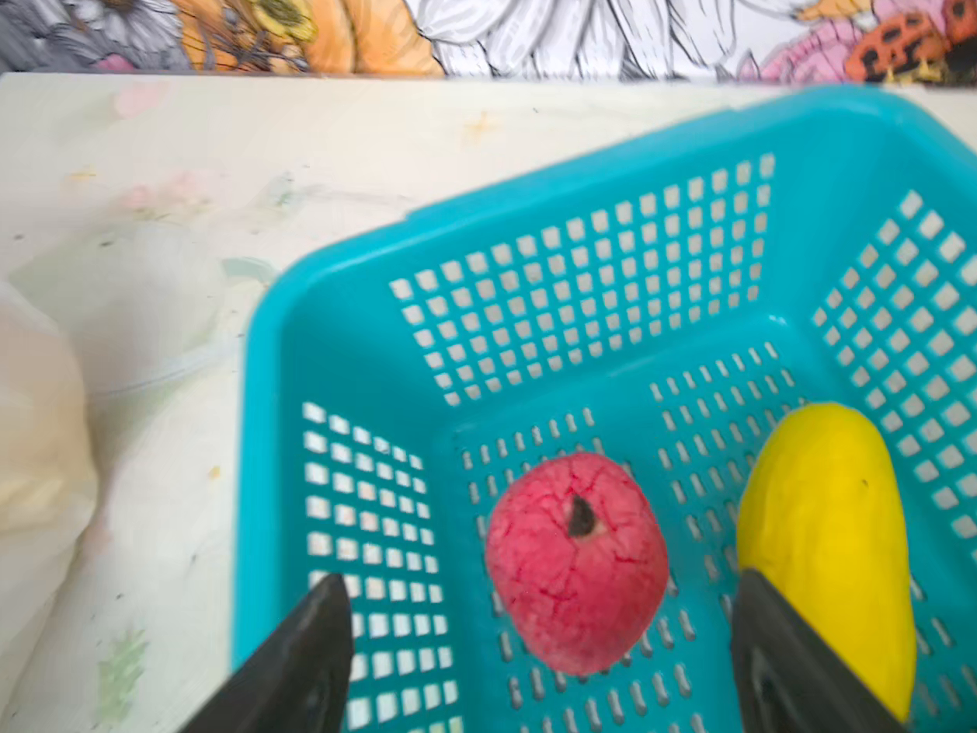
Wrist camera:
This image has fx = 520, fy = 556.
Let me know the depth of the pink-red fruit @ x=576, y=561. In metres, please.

~0.167 m

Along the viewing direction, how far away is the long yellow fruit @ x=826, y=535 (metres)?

~0.171 m

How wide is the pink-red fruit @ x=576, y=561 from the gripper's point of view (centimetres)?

~5.7 cm

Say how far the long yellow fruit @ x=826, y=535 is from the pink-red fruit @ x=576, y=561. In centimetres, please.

~8.3 cm

